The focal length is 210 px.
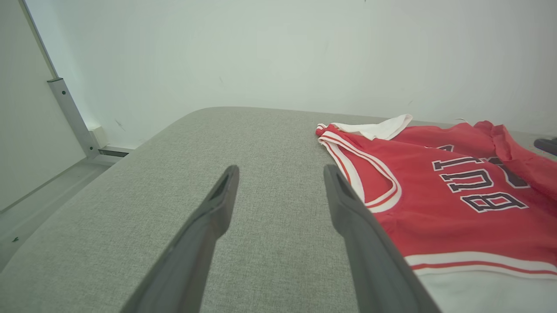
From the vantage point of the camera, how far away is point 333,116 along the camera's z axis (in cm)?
46.6

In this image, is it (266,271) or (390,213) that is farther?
(390,213)

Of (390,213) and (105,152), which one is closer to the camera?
(390,213)

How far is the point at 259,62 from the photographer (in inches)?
24.63

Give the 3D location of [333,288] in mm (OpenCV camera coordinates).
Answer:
(47, 108, 181)

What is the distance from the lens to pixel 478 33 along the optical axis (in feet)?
1.652

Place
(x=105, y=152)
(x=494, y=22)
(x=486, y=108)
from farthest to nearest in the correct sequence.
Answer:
(x=105, y=152), (x=486, y=108), (x=494, y=22)

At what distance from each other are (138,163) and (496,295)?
1.485ft

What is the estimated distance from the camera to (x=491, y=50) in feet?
1.695

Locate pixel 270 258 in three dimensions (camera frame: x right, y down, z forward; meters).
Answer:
(-0.009, 0.090, 0.202)

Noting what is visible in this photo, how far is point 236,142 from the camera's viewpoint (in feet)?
1.173

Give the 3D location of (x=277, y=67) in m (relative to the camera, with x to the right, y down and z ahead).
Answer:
(-0.006, -0.294, 0.625)

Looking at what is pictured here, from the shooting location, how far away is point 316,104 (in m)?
0.664

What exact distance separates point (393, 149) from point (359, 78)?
39.1cm

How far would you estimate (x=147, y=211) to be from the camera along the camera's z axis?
24.6 cm

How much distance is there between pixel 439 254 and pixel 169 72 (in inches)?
32.09

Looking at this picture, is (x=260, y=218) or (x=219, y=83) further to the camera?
(x=219, y=83)

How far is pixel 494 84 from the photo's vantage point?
21.82 inches

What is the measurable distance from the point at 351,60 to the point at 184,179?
1.791 feet

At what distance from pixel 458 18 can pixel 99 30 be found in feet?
3.453

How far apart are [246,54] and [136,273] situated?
0.610 metres

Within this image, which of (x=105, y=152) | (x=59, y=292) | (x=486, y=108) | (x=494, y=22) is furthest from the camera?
(x=105, y=152)

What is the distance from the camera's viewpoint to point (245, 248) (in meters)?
0.209
